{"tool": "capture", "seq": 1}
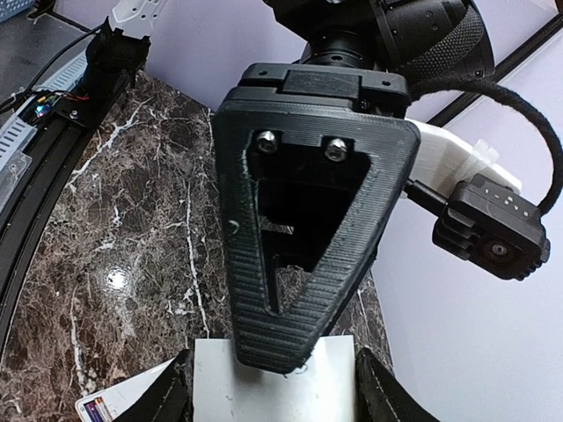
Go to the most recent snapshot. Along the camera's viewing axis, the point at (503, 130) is 61.2 cm out.
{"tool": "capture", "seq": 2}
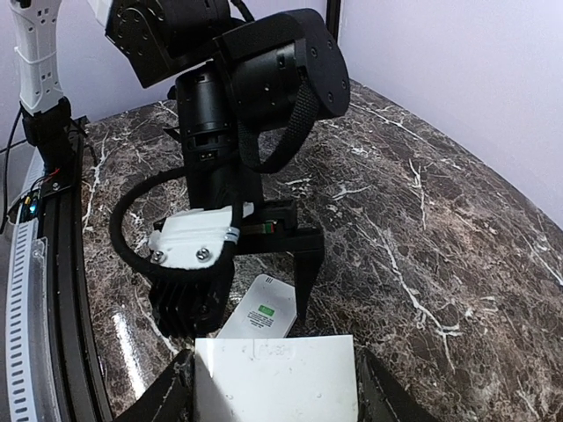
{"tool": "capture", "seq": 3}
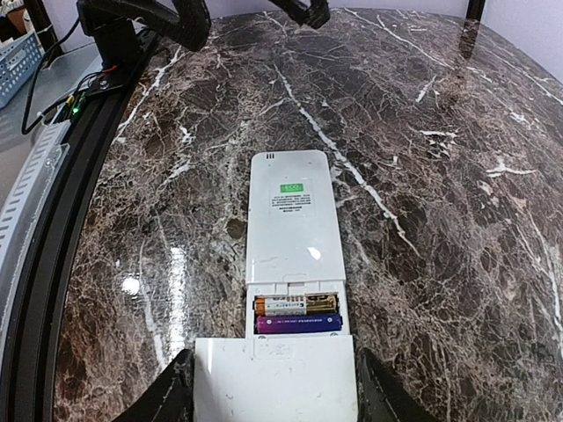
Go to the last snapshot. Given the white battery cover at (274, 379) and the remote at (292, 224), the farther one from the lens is the remote.
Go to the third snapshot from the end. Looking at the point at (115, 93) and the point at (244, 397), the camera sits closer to the point at (244, 397).
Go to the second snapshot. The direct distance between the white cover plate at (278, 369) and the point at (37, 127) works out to 51.1 cm.
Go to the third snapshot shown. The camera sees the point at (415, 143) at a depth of 24.0 cm.
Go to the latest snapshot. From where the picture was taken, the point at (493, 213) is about 19.1 cm away.
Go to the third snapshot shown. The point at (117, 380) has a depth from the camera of 14.0 cm.
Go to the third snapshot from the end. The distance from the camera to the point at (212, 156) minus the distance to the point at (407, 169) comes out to 49.8 cm.
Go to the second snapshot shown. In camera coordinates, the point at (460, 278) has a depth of 31.9 cm.
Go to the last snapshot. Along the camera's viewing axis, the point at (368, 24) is 43.4 cm out.
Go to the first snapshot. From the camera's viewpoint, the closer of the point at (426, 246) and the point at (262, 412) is the point at (262, 412).
